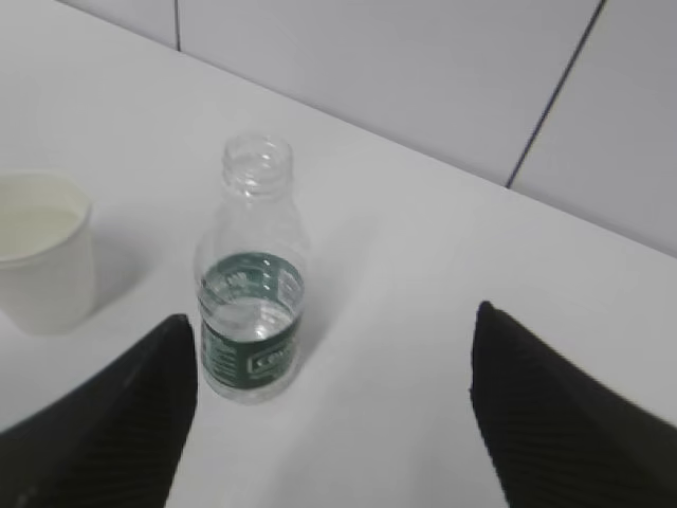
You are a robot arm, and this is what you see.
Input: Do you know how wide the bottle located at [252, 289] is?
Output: 5.5 cm.
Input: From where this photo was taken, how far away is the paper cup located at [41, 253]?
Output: 28.2 cm.
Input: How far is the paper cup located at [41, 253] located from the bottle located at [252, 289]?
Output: 12.1 cm.
